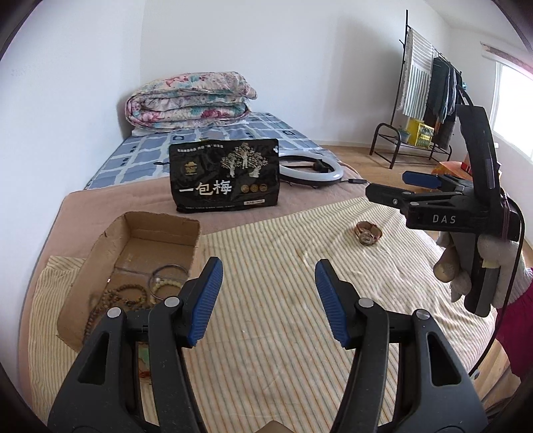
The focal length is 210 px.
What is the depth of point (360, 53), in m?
1.412
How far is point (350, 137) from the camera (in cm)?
199.7
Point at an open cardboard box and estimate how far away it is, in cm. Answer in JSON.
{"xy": [100, 253], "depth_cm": 24.9}
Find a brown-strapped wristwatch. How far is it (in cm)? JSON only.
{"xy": [368, 233], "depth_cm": 38.7}
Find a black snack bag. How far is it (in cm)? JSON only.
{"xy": [225, 176], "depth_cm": 42.8}
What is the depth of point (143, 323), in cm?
6.6
